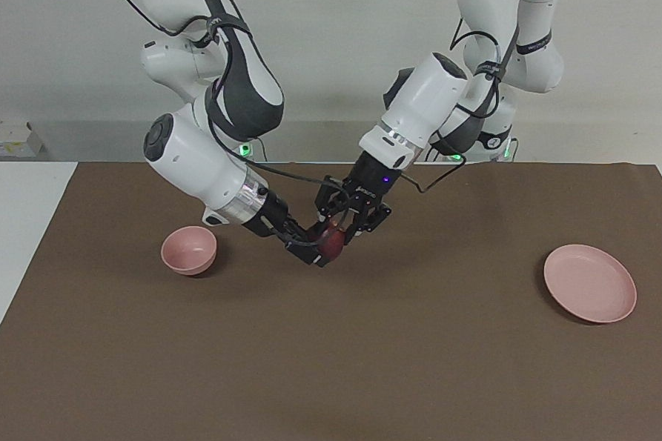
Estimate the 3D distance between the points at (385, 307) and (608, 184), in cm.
71.5
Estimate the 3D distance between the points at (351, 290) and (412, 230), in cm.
22.6
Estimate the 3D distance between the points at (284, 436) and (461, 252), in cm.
56.9
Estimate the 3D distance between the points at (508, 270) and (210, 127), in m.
0.724
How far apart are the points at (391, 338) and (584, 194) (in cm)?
66.4
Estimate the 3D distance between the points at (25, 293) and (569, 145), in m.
2.091
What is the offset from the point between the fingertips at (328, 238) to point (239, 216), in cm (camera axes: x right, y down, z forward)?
-13.3, -3.0, -13.0
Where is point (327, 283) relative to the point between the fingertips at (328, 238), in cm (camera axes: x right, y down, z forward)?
-0.9, 9.8, 19.5
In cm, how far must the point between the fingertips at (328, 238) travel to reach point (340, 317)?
22.2
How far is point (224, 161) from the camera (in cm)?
64.9
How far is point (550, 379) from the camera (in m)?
0.892
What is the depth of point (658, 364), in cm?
91.9
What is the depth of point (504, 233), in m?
1.102
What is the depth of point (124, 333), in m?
0.941
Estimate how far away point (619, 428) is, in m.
0.841
